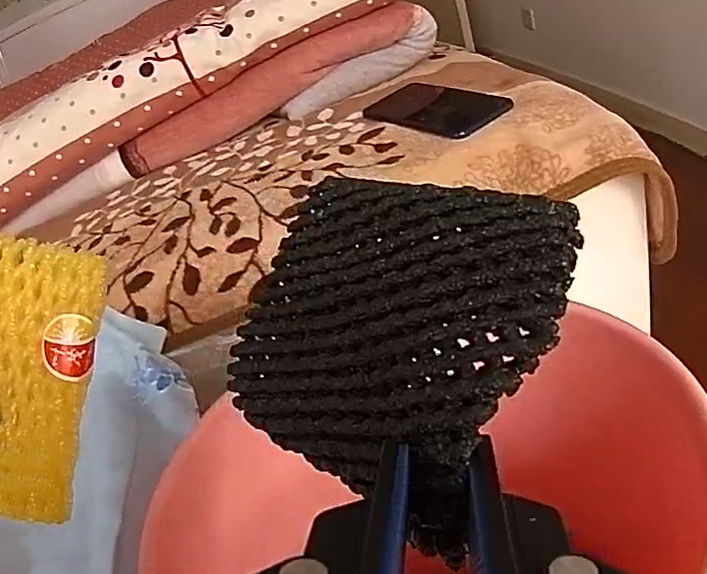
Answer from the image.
Depth estimate for the spot at pixel (193, 232), please.
51.0 cm

Checking: how far is the spot at pixel (89, 518) from my camera right now?
28.3 cm

what is distance of the spot at pixel (250, 154) to the camera
62.4 cm

